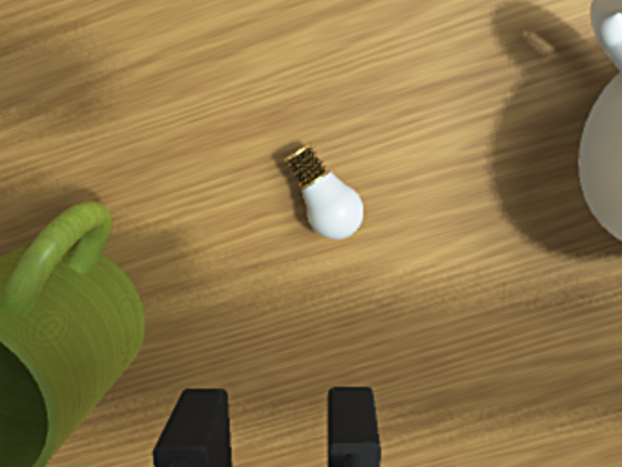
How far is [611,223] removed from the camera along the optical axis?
0.217 m

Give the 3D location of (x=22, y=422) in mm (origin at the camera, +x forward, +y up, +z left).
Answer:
(244, -80, 120)

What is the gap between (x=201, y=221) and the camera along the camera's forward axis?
0.254 metres

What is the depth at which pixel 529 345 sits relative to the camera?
255mm

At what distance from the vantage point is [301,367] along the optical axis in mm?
267

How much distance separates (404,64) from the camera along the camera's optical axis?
0.230m

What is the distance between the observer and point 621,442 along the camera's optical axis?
263mm

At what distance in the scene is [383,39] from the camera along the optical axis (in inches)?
8.98

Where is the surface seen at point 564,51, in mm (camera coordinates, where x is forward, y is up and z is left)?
(223, 73, -102)

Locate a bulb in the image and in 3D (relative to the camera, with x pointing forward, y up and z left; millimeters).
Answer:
(325, 196), at (225, 15, -6)

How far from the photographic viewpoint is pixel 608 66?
222 mm
